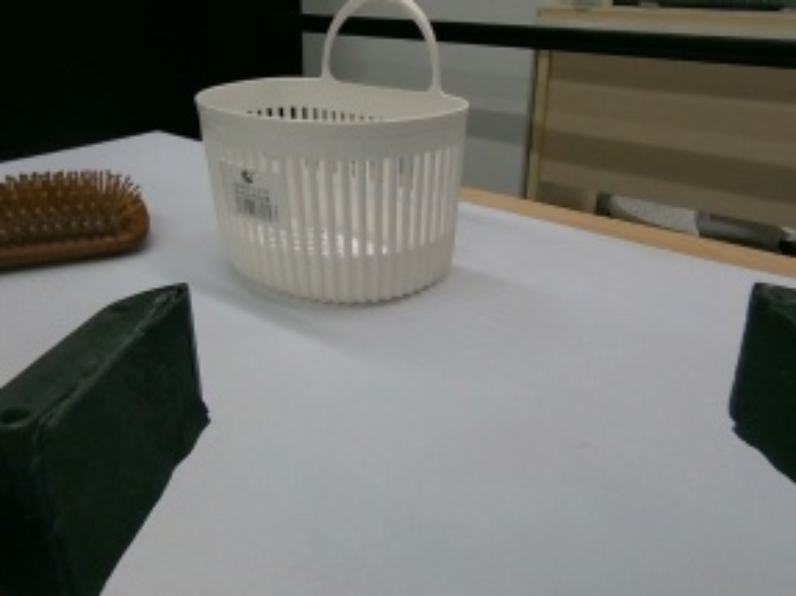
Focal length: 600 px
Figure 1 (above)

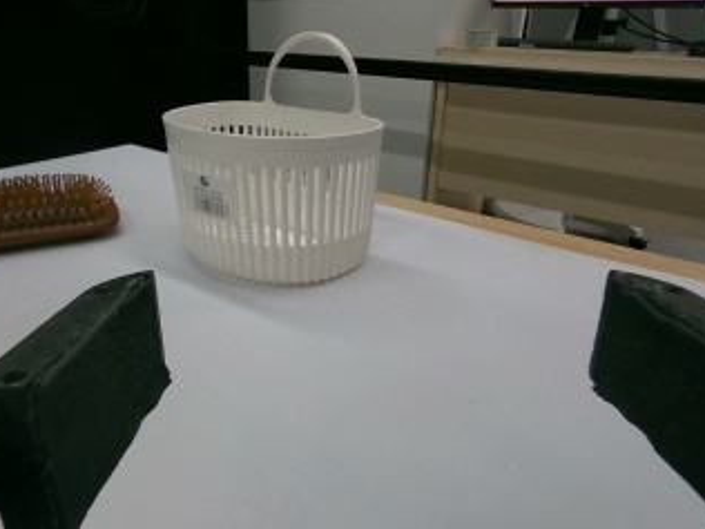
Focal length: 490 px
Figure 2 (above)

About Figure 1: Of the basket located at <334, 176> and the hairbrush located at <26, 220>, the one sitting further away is the hairbrush.
